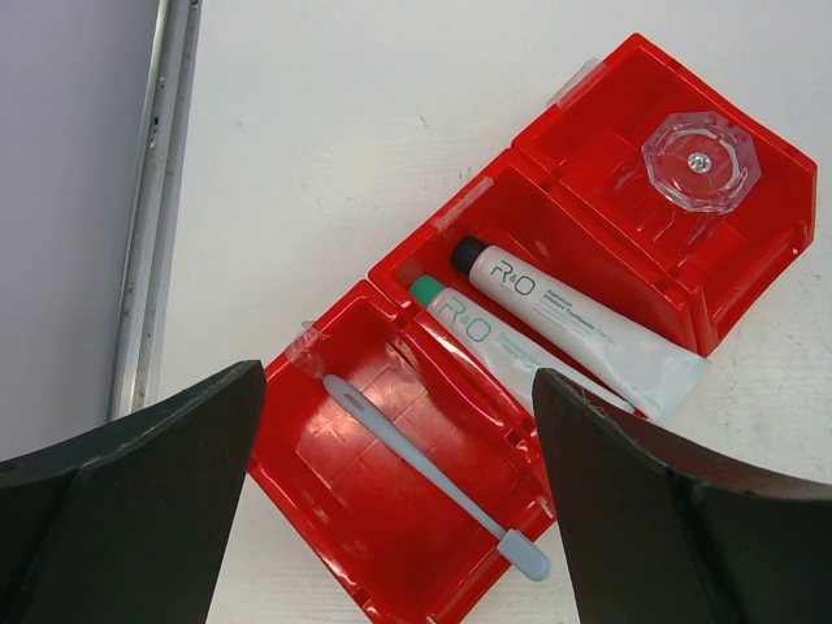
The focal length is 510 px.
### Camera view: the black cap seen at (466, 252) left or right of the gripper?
right

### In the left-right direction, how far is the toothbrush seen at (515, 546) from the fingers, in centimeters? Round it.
6 centimeters to the right

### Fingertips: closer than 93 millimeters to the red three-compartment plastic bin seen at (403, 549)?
no

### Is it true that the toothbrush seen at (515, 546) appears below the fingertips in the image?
yes

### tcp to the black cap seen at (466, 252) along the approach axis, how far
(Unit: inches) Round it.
about 7 inches

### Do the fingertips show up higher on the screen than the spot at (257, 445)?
yes

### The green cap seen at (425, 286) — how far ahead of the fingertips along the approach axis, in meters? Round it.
about 0.15 meters

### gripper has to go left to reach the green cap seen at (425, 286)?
no

